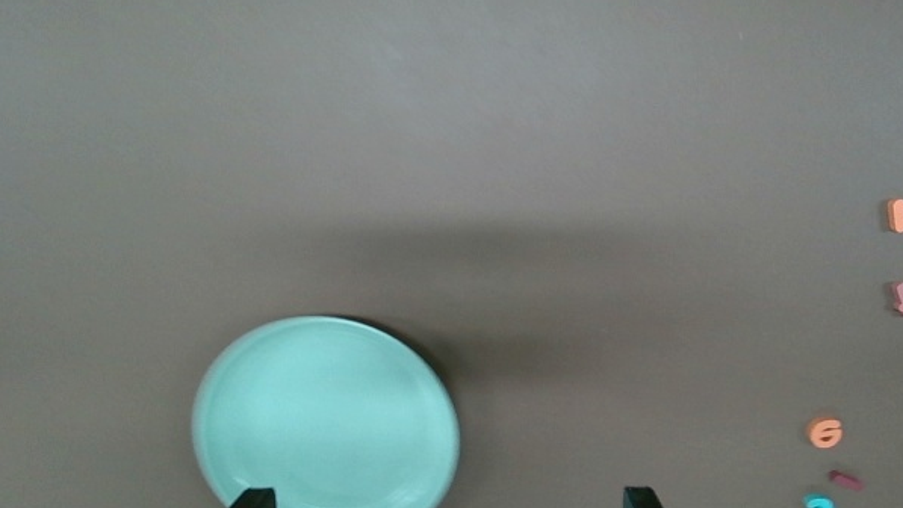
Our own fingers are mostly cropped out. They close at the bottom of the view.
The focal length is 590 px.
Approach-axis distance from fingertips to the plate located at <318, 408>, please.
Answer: 293 millimetres
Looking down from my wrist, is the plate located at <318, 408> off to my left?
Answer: Yes
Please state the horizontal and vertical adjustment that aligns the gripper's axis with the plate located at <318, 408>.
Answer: Left 125 millimetres / down 67 millimetres
